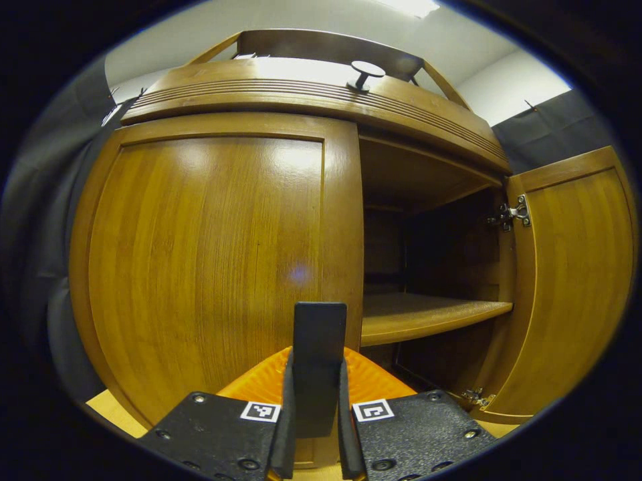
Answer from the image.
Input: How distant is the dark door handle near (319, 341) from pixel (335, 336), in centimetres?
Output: about 1.0 cm
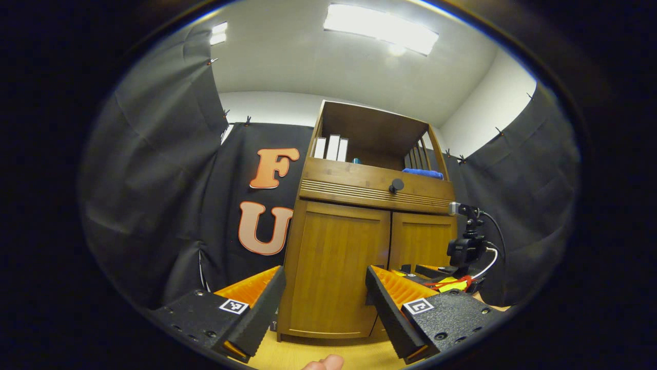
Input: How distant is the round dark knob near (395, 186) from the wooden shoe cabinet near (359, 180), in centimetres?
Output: about 11.8 cm
